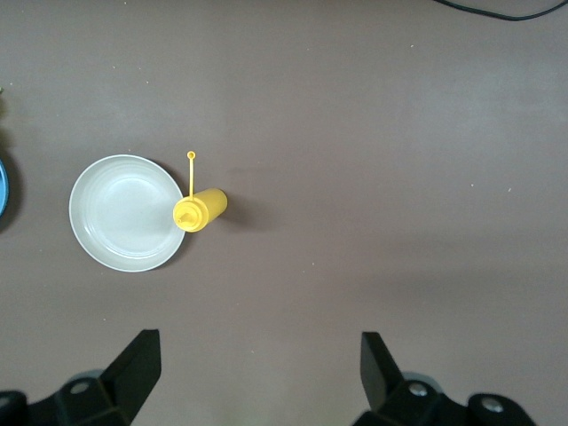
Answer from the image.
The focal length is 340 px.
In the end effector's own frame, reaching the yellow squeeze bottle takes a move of 10.1 cm to the left, 3.2 cm up and 28.1 cm forward.
